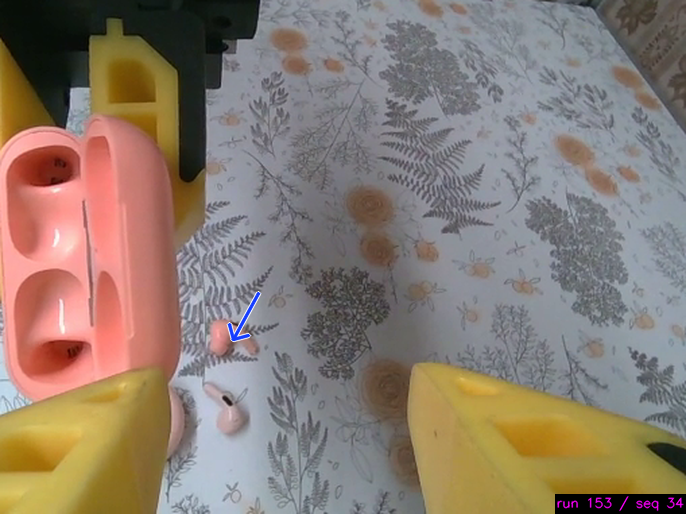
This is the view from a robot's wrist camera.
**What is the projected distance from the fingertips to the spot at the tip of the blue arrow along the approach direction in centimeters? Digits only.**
19.6

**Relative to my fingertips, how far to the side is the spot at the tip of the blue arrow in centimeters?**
left 3.2

